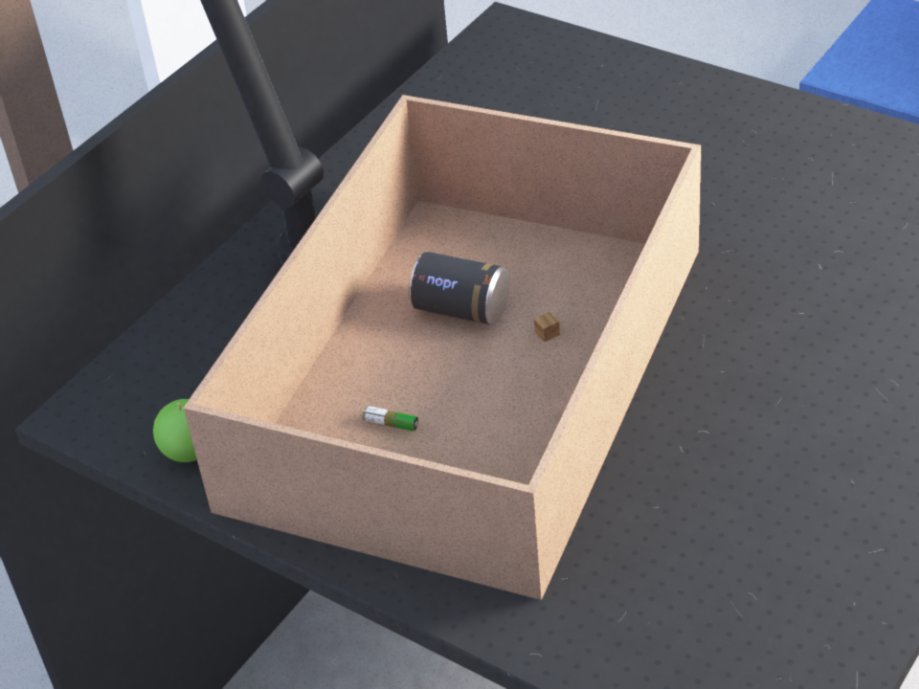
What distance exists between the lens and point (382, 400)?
206.5 centimetres

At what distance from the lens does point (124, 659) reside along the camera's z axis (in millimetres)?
2651

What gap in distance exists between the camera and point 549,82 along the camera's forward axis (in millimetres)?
2527

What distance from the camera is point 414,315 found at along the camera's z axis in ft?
7.126

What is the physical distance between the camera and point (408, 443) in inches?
79.09

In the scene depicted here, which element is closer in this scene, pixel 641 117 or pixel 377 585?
pixel 377 585

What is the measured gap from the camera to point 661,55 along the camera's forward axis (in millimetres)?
2555

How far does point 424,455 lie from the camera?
6.540 ft

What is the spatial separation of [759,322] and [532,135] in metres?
0.372

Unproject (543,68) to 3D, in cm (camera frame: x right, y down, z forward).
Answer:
(12.5, -41.1, 255.5)

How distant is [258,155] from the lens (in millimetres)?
2500

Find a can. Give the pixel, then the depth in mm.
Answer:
(459, 287), 2108 mm

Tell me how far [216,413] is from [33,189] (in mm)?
490

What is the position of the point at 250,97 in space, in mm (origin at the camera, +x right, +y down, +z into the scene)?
(-256, -302, 2098)

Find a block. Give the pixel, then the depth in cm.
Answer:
[547, 326], 210.4 cm

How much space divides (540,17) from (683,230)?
0.669m

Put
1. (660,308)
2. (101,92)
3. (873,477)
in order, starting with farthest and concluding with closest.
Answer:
(101,92)
(660,308)
(873,477)

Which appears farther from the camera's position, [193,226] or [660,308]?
[193,226]

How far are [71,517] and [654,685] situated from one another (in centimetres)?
101.1
